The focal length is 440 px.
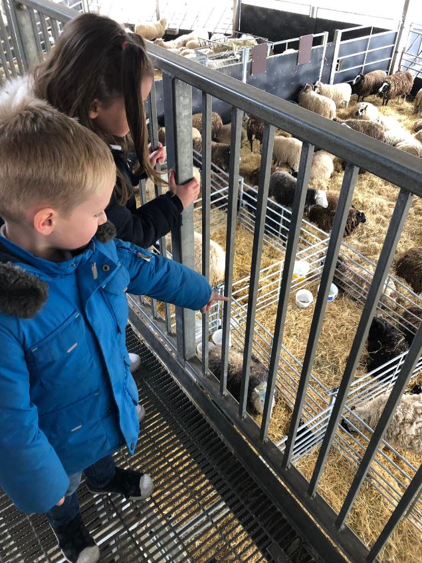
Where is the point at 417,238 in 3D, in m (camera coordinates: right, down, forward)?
(2.00, -0.41, 4.27)

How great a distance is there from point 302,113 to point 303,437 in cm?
199

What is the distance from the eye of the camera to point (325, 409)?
2074 mm

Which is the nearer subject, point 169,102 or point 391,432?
point 169,102

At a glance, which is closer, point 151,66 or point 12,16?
point 151,66

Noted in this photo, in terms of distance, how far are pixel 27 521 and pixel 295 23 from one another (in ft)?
32.4

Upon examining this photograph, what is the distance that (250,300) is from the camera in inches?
48.9

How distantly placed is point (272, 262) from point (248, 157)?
255 centimetres

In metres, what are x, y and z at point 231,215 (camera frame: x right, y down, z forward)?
(0.06, -0.18, 1.21)

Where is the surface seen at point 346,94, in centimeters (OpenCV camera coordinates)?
(224, -309, 730)

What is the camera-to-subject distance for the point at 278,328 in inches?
46.3

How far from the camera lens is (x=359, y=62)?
793 centimetres

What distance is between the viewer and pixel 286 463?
1446mm

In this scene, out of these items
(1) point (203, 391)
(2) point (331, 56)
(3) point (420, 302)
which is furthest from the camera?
(2) point (331, 56)

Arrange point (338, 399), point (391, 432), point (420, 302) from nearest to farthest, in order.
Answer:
point (338, 399), point (391, 432), point (420, 302)

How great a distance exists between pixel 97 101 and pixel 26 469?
931 mm

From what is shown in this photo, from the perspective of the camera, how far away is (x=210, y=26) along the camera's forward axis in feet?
36.3

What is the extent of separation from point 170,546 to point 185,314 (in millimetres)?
802

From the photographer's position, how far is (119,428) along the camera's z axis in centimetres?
125

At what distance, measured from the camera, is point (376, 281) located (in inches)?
32.7

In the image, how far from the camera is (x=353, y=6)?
43.1 feet

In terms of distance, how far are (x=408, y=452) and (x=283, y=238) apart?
212cm
